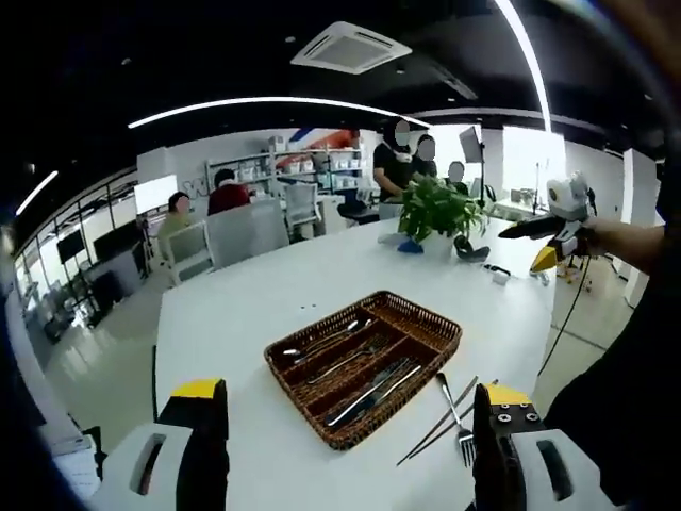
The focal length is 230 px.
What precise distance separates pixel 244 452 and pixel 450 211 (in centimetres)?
88.6

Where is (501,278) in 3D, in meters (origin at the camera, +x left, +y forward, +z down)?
(-0.523, 0.664, 0.011)

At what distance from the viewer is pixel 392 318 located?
55.4 cm

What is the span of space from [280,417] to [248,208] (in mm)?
1119

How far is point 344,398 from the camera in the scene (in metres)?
0.35

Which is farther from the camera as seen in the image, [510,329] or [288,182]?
[288,182]

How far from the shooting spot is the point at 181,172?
312.7 cm

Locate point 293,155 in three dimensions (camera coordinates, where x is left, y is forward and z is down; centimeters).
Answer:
(128.6, 422.5, -257.0)

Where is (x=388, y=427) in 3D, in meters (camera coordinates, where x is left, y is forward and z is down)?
(-0.058, 0.300, 0.246)

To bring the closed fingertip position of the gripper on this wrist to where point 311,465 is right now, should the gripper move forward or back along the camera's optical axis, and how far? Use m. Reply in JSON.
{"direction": "forward", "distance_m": 0.115}

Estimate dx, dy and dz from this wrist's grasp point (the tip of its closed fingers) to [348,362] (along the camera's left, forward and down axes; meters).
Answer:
(0.006, 0.306, 0.126)

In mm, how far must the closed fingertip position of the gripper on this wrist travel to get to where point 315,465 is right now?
264

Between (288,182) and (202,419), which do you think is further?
(288,182)

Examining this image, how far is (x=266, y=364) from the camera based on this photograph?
434 millimetres

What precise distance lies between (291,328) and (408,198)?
2.149ft

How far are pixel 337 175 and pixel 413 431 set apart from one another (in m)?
5.48

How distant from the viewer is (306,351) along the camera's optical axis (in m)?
0.46

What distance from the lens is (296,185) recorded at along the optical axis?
2.74 metres

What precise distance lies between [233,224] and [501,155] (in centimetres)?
510.6

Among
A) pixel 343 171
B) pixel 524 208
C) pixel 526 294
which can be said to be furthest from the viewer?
pixel 343 171

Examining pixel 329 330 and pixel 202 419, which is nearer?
pixel 202 419

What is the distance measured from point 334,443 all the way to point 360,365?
0.601ft

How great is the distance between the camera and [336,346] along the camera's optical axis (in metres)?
0.43

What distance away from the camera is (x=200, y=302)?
669 millimetres

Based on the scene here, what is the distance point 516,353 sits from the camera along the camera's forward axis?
0.39m

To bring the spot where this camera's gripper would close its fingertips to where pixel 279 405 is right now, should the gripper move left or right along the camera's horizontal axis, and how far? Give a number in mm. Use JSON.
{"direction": "left", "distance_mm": 131}

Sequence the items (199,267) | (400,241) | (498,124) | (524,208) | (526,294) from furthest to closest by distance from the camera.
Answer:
(498,124) → (524,208) → (199,267) → (400,241) → (526,294)
